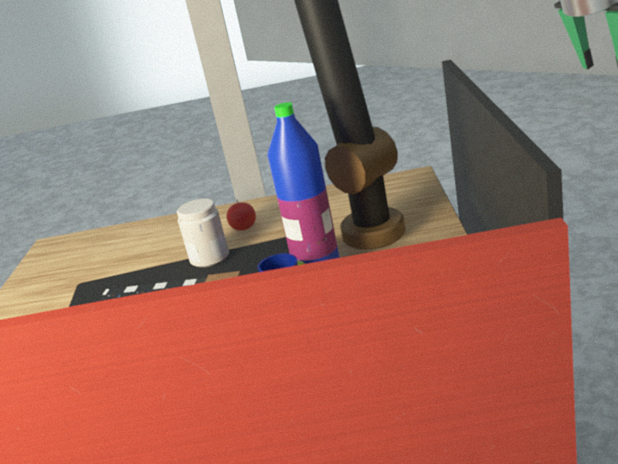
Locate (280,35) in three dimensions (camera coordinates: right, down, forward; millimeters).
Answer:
(-250, -1735, 6272)

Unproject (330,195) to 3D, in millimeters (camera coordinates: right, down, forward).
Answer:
(48, -83, 1607)

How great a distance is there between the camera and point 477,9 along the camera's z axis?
15.486ft

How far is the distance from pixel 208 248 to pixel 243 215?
14.4 centimetres

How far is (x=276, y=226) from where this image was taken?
4.940 ft

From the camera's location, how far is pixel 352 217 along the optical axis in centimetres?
135.7

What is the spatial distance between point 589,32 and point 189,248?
363.8cm

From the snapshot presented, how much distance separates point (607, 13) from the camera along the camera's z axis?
2.871 feet

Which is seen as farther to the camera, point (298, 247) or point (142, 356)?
point (298, 247)

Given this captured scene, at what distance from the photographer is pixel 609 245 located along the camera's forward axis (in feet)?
8.210

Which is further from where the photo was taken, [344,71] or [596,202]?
[596,202]

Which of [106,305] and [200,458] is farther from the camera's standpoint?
[200,458]

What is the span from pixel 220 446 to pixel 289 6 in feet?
18.442

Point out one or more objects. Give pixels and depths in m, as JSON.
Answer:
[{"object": "jar", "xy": [202, 233], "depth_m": 1.360}]

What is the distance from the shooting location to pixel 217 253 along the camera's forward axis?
1.387 m

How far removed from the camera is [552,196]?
93.9 centimetres

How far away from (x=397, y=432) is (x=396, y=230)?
543mm

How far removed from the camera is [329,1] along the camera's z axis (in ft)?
3.915
